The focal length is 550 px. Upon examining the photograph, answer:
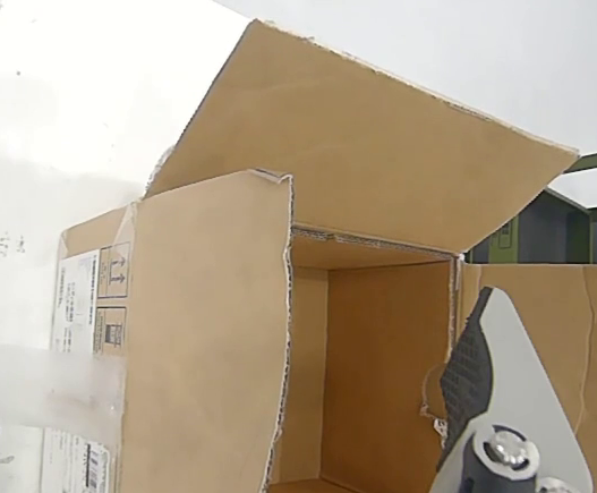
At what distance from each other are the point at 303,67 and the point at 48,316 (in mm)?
287

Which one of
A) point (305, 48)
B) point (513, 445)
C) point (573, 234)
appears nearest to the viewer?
point (513, 445)

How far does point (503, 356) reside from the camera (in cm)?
11.4

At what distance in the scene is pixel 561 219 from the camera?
1.418 meters

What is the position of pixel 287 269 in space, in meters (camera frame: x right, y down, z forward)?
(-0.004, 0.009, 0.214)

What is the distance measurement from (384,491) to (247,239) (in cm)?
38.3

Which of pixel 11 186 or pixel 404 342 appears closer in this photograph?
pixel 11 186

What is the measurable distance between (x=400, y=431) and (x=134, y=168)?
13.46 inches

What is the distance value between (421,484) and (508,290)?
18.3 cm

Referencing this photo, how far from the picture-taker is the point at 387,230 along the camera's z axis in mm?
425

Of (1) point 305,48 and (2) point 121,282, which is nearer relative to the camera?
(1) point 305,48

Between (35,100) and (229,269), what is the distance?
0.292 meters

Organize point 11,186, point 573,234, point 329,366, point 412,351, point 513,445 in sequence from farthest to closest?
point 573,234 > point 329,366 > point 412,351 > point 11,186 > point 513,445

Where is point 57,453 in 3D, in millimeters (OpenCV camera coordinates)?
(-172, 150, 361)

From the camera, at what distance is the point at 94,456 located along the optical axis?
0.295 meters

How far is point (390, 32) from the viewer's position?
69.22 inches

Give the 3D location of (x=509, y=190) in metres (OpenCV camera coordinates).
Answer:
(0.156, -0.041, 0.435)

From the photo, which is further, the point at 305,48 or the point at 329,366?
the point at 329,366

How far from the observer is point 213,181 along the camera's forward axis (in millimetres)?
250

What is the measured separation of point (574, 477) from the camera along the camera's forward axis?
96mm

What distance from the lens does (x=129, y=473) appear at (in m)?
0.265

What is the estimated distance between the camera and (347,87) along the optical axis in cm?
28.5

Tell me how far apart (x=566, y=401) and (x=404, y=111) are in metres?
0.286
